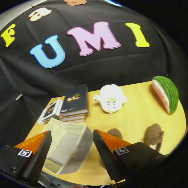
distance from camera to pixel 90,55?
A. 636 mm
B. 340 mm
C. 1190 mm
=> A
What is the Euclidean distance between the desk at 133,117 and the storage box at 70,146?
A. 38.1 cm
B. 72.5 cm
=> A
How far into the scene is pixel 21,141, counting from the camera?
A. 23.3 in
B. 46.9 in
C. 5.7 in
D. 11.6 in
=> A
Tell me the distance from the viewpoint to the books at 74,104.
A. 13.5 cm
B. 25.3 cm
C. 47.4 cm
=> C
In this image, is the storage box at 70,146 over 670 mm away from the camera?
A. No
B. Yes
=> A
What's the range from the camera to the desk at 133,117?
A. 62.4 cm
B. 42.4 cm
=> B
